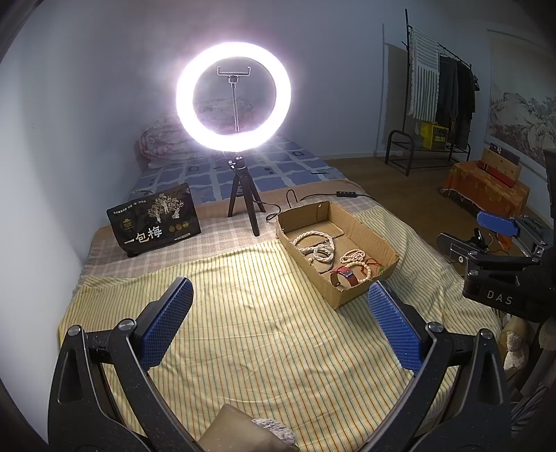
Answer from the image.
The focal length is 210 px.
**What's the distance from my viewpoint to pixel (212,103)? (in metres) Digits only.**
1.049

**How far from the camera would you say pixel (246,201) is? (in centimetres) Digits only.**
54.6

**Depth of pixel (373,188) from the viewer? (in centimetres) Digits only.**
152.5

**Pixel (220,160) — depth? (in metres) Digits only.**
1.110

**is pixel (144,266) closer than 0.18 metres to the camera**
no

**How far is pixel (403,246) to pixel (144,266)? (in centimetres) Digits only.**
65.7

